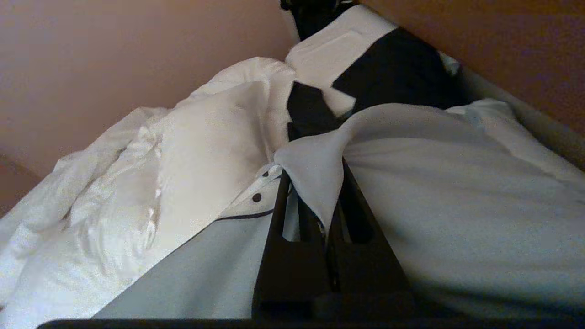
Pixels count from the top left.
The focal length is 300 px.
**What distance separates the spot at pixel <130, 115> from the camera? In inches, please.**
62.5 in

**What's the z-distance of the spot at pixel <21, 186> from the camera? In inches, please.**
88.5 in

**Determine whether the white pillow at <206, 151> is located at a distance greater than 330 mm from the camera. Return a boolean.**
True

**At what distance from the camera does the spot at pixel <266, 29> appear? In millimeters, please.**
1916 mm

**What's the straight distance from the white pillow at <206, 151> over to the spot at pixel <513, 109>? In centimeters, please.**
72.1 cm

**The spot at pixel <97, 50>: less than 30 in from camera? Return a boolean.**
False

